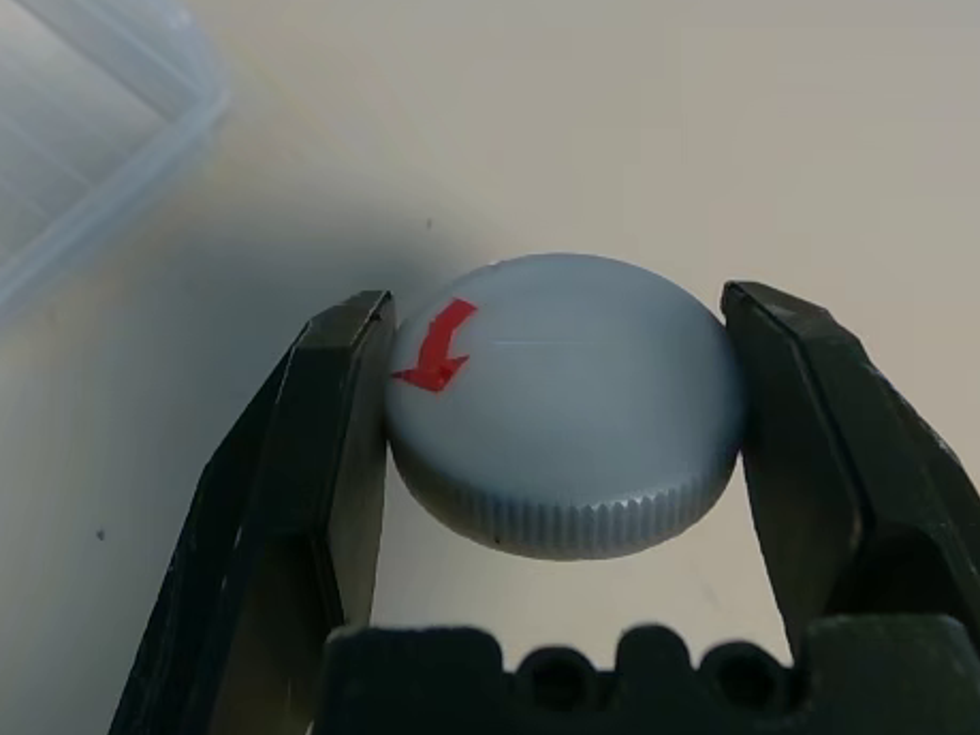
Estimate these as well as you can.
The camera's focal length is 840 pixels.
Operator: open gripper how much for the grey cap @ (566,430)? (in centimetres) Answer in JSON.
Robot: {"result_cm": 4.7}
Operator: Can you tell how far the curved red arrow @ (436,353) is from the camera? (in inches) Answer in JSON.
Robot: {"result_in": 4.4}
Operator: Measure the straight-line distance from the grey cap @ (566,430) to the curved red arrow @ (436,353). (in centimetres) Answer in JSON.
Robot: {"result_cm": 2.1}
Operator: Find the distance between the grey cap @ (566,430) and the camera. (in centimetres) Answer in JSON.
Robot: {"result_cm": 10.4}
